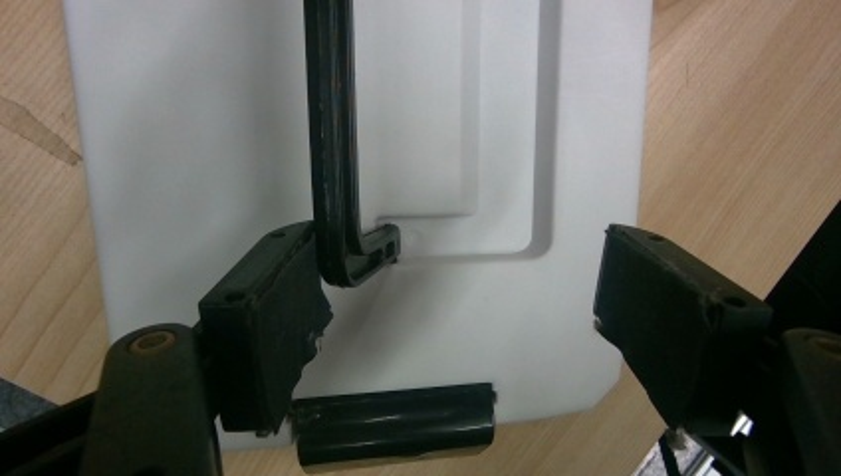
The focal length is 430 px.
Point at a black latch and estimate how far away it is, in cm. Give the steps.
Pixel: (395, 423)
Endpoints: (294, 437), (493, 413)
Span in the image = sqrt((493 - 294)^2 + (437 - 413)^2) = 200 px
Actual span: about 6.7 cm
Distance = focal length * actual span / span in the image = 430 * 6.7 / 200 = 14.4 cm
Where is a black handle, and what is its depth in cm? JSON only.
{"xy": [332, 139], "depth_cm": 8.1}
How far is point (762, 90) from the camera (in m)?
0.178
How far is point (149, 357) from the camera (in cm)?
6.4
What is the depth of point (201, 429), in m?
0.052
